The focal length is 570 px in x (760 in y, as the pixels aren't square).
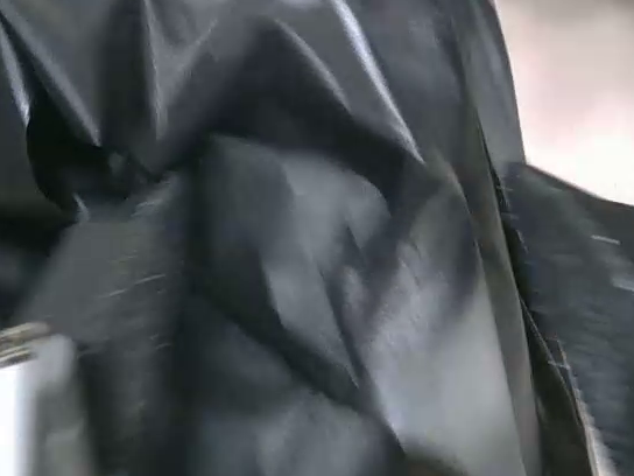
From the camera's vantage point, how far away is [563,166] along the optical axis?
426mm

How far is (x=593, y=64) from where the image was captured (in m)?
0.390

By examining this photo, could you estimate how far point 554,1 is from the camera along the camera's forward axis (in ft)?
1.307

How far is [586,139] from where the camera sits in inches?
16.08
